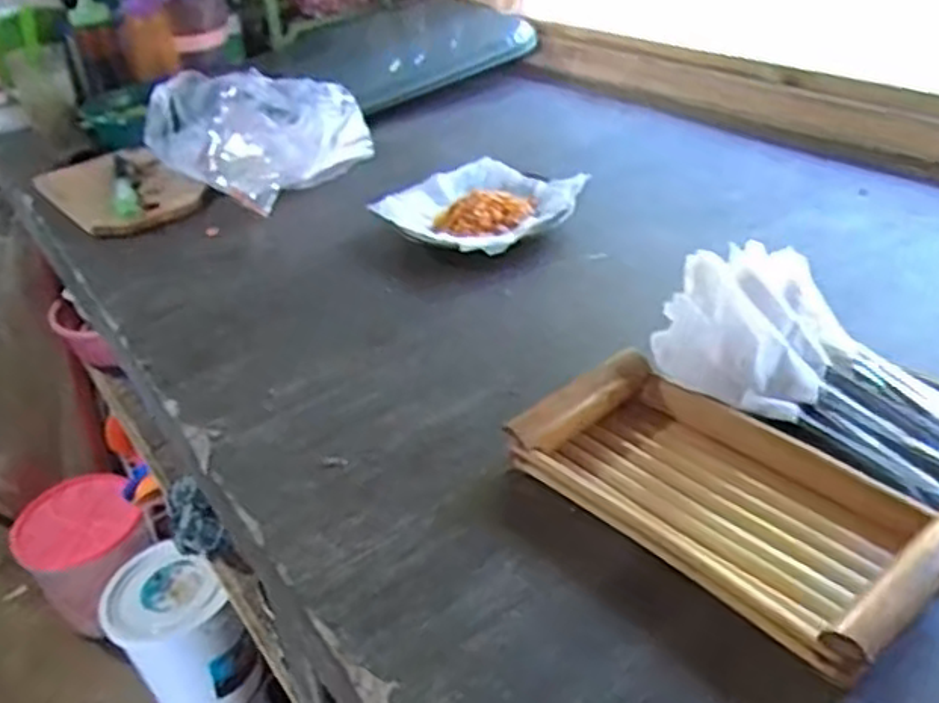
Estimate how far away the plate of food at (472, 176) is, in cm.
89.7
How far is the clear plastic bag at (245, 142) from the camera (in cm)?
108.2
